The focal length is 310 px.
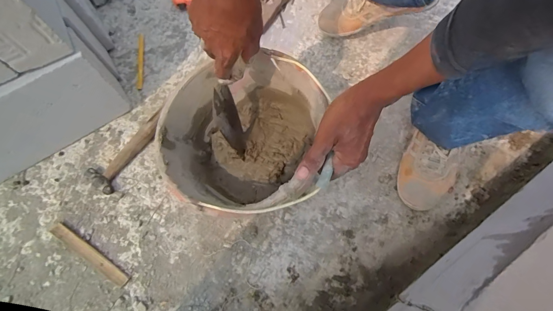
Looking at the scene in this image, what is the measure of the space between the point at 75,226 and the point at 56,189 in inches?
3.81

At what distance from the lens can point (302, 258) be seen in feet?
1.968

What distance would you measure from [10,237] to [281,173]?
564 mm

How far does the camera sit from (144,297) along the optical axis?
0.586m

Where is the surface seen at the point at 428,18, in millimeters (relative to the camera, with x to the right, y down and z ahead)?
(382, -343, 781)

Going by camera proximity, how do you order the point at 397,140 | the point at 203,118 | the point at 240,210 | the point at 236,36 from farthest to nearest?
the point at 397,140
the point at 203,118
the point at 240,210
the point at 236,36

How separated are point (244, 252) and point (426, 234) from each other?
1.168ft

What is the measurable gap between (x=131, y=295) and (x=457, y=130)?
0.639 m

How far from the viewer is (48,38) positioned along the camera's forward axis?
509mm

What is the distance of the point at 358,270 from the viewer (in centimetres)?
58.6

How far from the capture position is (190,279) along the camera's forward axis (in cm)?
59.7

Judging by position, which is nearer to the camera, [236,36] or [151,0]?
[236,36]

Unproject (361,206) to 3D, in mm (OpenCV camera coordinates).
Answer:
(173, 103, 631)

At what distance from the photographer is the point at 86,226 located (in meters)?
0.641

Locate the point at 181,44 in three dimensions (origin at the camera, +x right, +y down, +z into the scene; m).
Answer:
(-0.244, -0.287, 0.803)

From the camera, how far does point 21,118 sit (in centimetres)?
58.7

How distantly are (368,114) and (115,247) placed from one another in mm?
553

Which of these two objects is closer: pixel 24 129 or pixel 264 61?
pixel 264 61

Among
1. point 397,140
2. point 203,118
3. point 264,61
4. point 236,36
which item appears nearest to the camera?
point 236,36

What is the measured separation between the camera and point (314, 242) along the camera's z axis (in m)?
0.609

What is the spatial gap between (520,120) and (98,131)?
78.3cm

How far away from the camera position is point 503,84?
386mm

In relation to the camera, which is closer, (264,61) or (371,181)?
(264,61)
